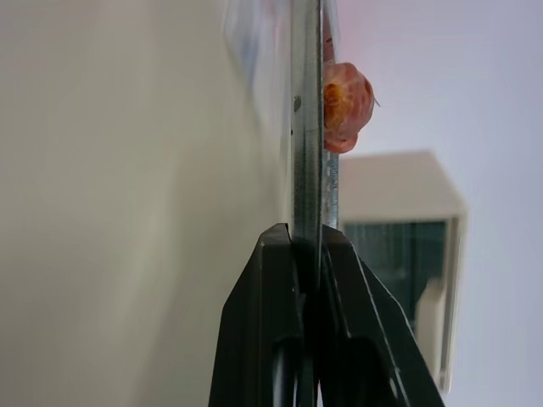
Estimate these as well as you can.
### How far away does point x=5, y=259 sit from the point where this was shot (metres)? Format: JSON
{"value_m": 0.087}

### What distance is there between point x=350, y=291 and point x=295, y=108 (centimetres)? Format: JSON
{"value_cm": 4.1}

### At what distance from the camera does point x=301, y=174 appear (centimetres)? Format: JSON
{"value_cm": 7.3}

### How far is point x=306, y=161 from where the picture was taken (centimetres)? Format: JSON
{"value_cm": 7.2}

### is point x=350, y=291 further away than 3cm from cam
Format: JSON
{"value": true}

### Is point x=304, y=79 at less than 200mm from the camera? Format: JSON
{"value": true}

